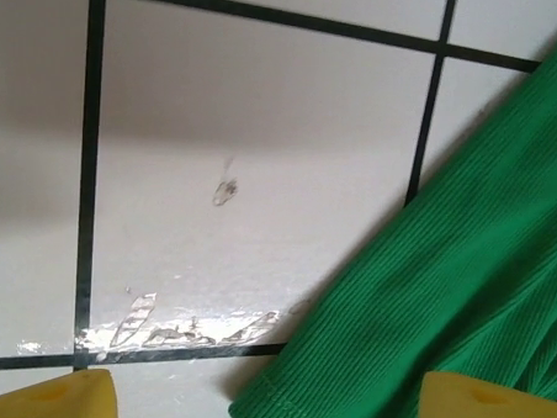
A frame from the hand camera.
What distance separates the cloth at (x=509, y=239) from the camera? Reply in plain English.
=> I'd say 173 mm.
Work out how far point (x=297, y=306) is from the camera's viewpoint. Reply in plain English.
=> The camera is 157 mm from point (x=297, y=306).
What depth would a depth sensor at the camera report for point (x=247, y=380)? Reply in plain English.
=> The camera is 157 mm from point (x=247, y=380).
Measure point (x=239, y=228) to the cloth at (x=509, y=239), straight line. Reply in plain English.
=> It comes to 98 mm.
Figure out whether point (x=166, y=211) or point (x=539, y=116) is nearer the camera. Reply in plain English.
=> Point (x=166, y=211) is nearer the lens.
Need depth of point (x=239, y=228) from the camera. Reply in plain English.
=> Estimated at 143 mm.
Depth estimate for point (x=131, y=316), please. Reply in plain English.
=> 138 mm, roughly.
